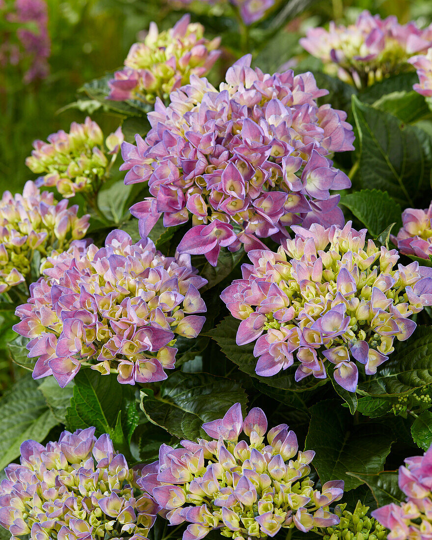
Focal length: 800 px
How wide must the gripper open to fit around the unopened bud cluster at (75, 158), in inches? 2.9 inches
